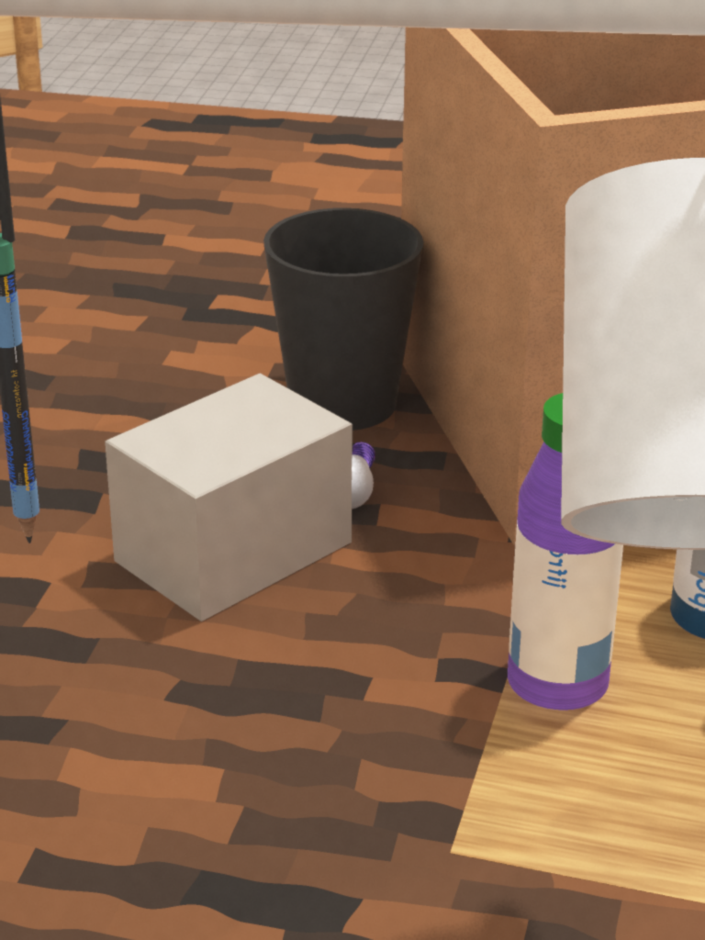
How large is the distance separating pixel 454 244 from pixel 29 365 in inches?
10.88

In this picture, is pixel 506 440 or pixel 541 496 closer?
pixel 541 496

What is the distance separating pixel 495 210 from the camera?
875 mm

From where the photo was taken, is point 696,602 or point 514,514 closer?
point 696,602

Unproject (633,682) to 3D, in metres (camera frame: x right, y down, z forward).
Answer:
(0.126, 0.095, 0.828)

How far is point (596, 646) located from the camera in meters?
0.797

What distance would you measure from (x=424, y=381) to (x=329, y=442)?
0.171 metres

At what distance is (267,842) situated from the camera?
741 millimetres

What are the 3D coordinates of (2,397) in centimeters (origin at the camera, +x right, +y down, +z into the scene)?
(-11.6, -2.4, 61.4)

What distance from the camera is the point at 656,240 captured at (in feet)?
1.822

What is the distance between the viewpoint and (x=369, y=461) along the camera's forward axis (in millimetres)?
956

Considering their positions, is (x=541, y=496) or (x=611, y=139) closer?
(x=541, y=496)

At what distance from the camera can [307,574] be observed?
2.943 ft

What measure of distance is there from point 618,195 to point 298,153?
796 millimetres

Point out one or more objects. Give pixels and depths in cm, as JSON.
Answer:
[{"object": "mug", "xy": [635, 357], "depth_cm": 55.1}, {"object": "bottle", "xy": [559, 590], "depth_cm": 77.7}]

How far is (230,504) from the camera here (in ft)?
2.771

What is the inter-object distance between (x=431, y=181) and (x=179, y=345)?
20.6cm

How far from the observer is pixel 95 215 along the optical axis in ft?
4.095
